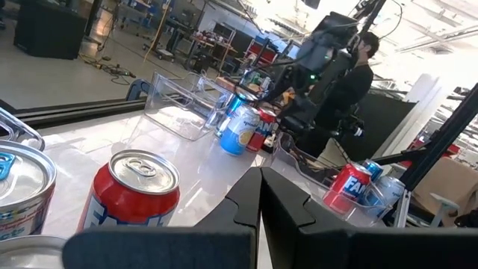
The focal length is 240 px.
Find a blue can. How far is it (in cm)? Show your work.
Location: (370, 165)
Edges: (369, 160), (378, 177)
Span in pixels = sqrt((378 - 369)^2 + (177 - 160)^2) = 19 px
Actual span ≈ 4.9 cm
Distance = focal length * actual span / span in pixels = 240 * 4.9 / 19 = 61.9 cm
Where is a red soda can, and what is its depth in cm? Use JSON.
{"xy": [351, 183], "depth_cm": 58.1}
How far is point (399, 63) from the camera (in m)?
4.048
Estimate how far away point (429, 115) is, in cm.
386.8
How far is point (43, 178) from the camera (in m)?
0.125
